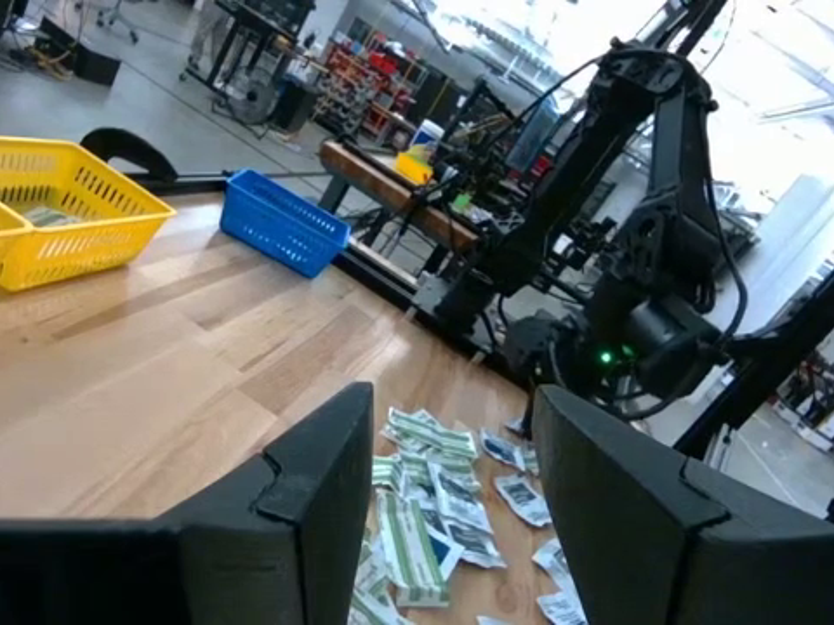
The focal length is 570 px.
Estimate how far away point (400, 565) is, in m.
0.34
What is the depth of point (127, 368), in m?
0.36
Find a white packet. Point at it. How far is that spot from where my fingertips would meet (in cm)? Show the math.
Where the fingertips would meet: at (455, 416), depth ≈ 11.0 cm
White packet: at (525, 500), depth ≈ 49.6 cm
Forward = object depth - fingertip depth = 49.6 - 11.0 = 38.6 cm
Right of the fingertips ≈ 9.8 cm
Down from the fingertips ≈ 14.3 cm
Total distance = sqrt(forward^2 + right^2 + down^2) = sqrt(38.6^2 + 9.8^2 + 14.3^2) = 42.3 cm
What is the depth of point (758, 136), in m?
3.93
